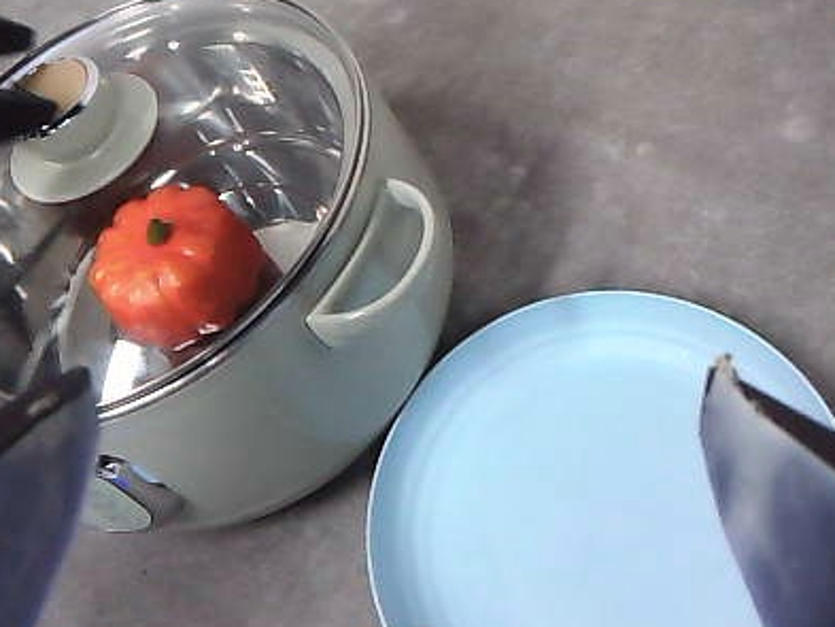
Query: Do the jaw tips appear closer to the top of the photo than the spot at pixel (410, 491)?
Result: yep
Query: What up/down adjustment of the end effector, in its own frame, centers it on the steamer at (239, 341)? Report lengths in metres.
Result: 0.106 m down
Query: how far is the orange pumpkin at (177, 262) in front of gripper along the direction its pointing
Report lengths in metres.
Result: roughly 0.292 m
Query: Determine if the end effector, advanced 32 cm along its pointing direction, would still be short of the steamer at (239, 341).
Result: nope
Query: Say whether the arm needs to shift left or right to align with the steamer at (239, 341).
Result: left
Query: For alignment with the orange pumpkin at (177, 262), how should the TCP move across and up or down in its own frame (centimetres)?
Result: 10.4 cm to the left / 11.3 cm down
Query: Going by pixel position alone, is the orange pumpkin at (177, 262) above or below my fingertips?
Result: above
